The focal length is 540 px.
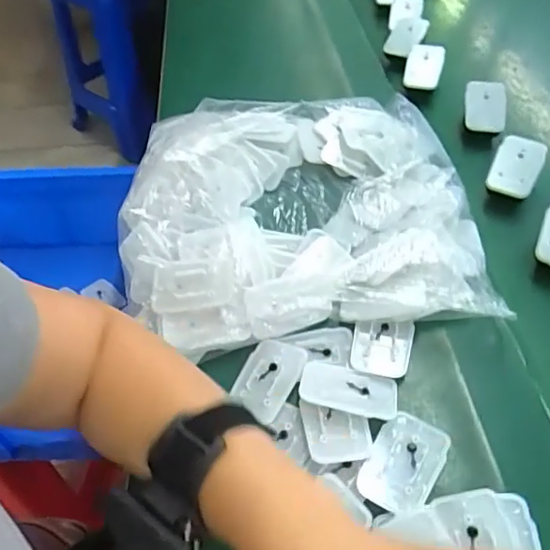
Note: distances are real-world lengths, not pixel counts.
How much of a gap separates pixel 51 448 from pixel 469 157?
574 millimetres

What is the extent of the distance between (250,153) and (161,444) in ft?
1.176

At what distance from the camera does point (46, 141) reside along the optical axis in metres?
1.774

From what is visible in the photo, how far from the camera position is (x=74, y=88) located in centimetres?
167.2

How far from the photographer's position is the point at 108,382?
1.054 feet

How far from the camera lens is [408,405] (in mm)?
395

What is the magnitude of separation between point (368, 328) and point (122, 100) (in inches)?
51.55

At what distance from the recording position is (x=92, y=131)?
5.613 feet

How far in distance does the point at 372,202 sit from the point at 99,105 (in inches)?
53.88

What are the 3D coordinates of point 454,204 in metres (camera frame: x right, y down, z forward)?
(0.159, -0.063, 0.481)

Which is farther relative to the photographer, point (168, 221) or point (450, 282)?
point (168, 221)

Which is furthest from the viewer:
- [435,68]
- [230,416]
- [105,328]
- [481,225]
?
[435,68]

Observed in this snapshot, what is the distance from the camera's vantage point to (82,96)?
1.624 meters

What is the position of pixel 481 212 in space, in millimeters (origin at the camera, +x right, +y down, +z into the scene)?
(206, -62, 543)

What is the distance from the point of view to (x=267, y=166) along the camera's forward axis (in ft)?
1.840

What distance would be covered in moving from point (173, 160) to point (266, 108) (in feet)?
0.405

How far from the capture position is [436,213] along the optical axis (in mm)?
481

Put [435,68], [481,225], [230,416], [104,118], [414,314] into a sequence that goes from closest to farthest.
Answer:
1. [230,416]
2. [414,314]
3. [481,225]
4. [435,68]
5. [104,118]

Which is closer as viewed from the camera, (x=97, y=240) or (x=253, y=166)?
(x=253, y=166)

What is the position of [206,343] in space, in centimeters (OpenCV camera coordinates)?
(-5.3, 5.4, 42.7)

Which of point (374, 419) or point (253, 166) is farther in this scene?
point (253, 166)

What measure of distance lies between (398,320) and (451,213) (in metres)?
0.113

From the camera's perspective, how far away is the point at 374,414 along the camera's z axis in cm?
37.8
